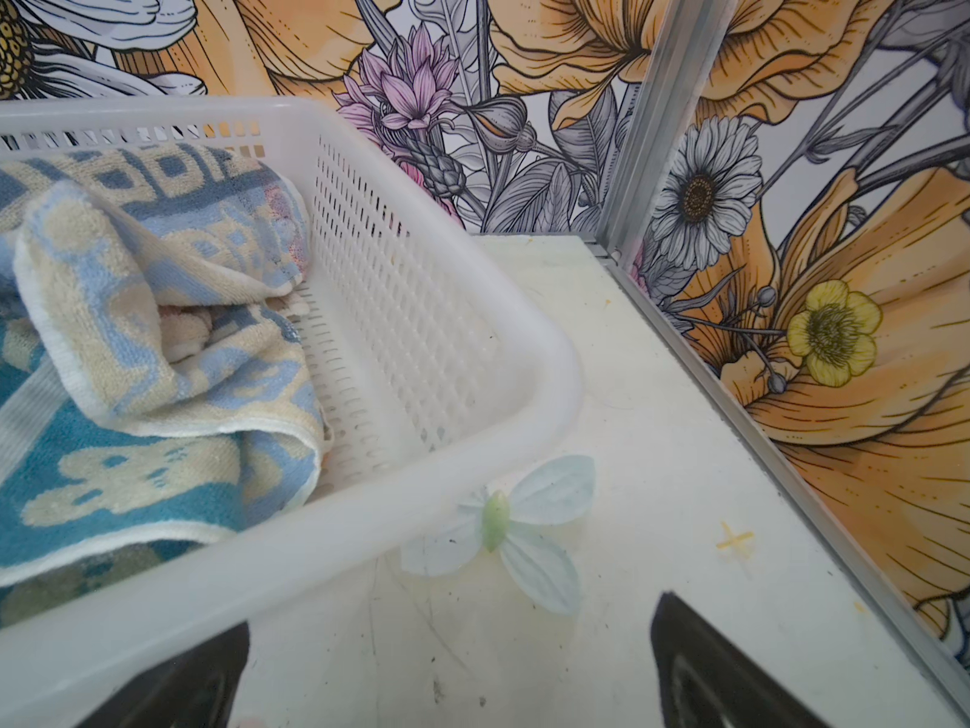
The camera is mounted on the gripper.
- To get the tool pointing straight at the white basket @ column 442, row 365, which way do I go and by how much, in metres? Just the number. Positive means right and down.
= [-0.002, -0.001]
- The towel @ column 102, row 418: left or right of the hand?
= left
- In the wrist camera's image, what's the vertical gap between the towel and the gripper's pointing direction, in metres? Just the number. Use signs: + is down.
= -0.007
